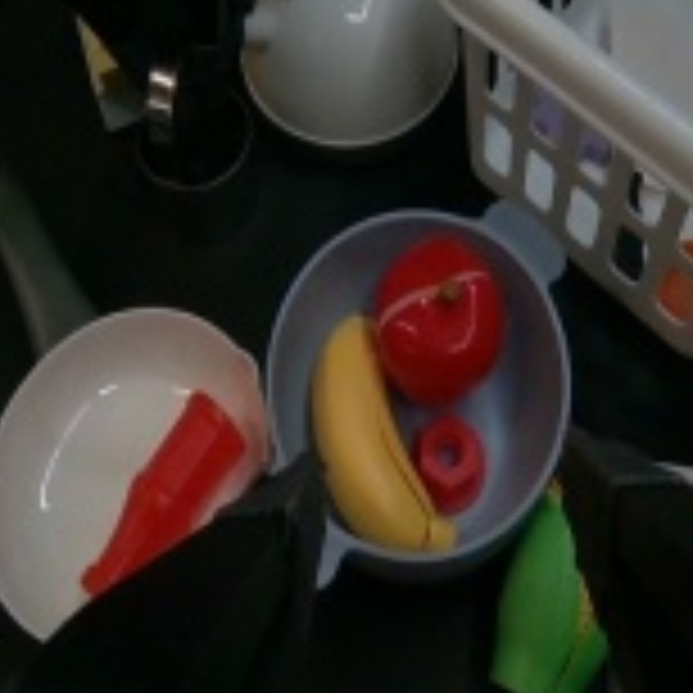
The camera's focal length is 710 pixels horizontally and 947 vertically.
Q: Is pixel x=677, y=369 nearer to the camera than pixel x=187, y=609, or the other way round?
[1] pixel x=677, y=369 [2] pixel x=187, y=609
A: [2] pixel x=187, y=609
Q: Estimate the distance from the camera to the grey bowl seen at x=514, y=446.
[1] 20 inches [2] 12 inches
A: [2] 12 inches
Q: Out of the white pan seen at x=83, y=446 and pixel x=138, y=609, which is closer in?
[1] the white pan seen at x=83, y=446 [2] pixel x=138, y=609
A: [2] pixel x=138, y=609
